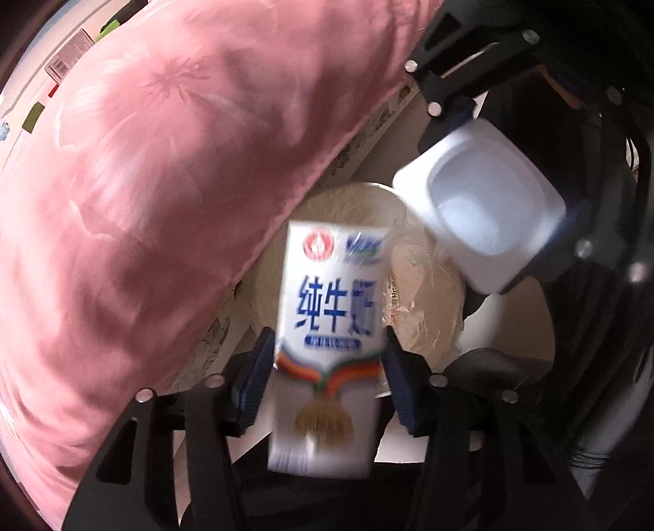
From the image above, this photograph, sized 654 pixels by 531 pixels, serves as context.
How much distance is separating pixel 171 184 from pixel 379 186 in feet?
0.779

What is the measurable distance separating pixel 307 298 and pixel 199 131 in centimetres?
9.2

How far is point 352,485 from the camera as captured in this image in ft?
0.516

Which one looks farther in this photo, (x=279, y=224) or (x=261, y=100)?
(x=279, y=224)

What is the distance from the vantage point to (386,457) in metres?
0.470

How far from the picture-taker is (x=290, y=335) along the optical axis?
9.4cm

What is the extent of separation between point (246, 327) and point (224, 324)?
0.081 m

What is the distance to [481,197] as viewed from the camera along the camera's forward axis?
3.28 inches

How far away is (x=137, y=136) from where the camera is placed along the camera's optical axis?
0.073 metres

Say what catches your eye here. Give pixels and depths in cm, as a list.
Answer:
- round trash bin (351, 200): 31.2 cm
- milk carton (327, 310): 9.4 cm
- pink pillow (163, 204): 9.2 cm

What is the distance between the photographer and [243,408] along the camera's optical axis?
0.222 ft

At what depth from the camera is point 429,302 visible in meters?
0.314

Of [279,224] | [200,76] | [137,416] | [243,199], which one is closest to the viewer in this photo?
[137,416]

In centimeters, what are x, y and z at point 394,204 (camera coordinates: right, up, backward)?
(8.0, 8.5, -29.8)

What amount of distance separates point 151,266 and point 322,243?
0.274 ft

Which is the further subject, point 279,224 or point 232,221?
point 279,224

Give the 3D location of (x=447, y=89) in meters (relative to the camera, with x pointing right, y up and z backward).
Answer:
(0.051, 0.080, -0.079)

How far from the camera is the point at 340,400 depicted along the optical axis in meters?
0.086
